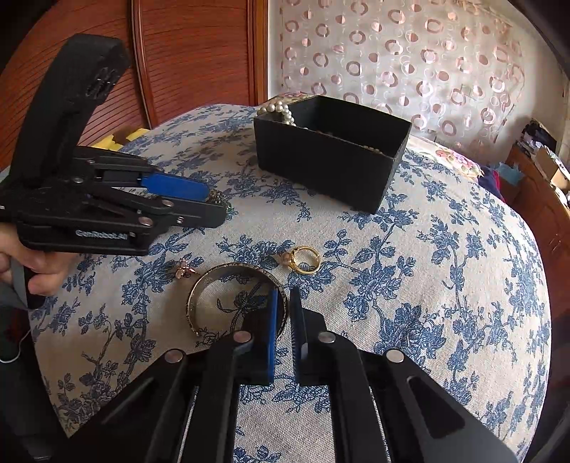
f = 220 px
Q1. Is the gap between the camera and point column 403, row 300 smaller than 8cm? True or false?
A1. false

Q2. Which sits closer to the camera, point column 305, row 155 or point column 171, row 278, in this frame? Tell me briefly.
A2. I'd say point column 171, row 278.

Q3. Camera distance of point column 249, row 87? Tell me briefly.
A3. Point column 249, row 87 sits about 110.4cm away.

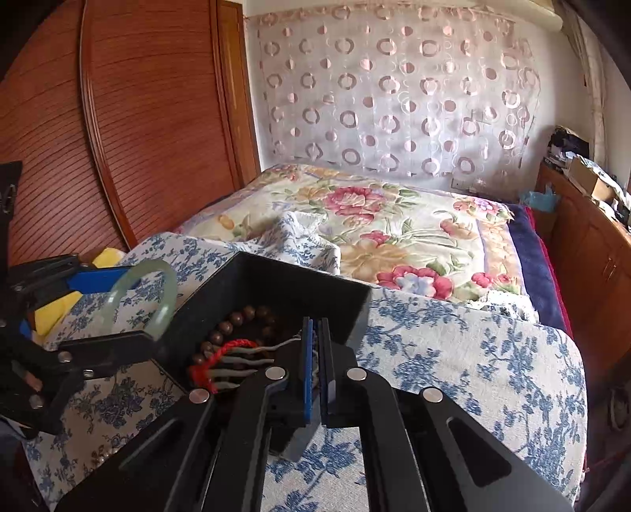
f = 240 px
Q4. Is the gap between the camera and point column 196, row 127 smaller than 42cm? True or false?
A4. false

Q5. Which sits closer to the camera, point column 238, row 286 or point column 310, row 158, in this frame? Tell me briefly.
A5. I'd say point column 238, row 286.

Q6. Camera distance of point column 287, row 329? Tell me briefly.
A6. Point column 287, row 329 sits about 21.2cm away.

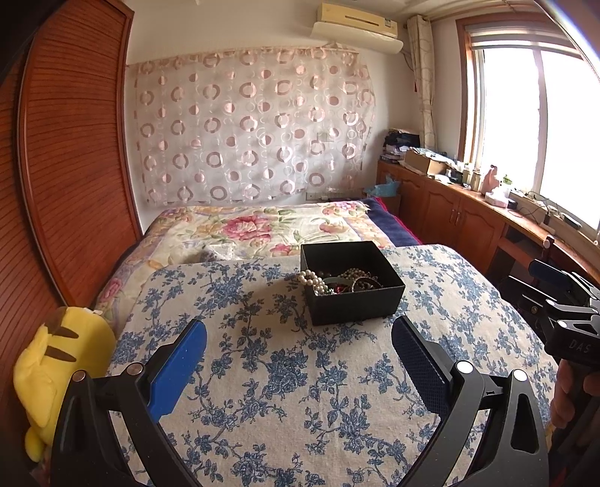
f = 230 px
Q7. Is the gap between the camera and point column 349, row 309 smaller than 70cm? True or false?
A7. true

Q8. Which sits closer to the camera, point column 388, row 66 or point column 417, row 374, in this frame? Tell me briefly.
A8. I'd say point column 417, row 374.

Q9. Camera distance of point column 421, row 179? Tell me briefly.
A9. Point column 421, row 179 sits about 160.0cm away.

